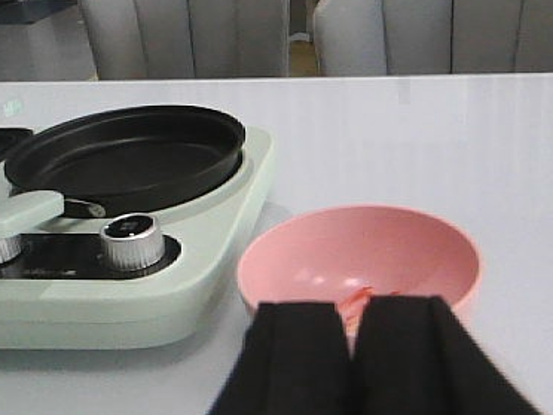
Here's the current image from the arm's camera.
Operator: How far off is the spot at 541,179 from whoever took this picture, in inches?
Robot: Around 23.8 in.
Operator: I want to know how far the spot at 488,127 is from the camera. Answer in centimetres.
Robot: Around 72.0 cm.
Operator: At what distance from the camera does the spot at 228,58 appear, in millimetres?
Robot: Around 1826 mm.
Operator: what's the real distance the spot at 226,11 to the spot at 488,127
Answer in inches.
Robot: Around 46.6 in.
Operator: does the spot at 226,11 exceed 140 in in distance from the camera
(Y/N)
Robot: N.
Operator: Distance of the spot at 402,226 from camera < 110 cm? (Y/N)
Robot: Y.
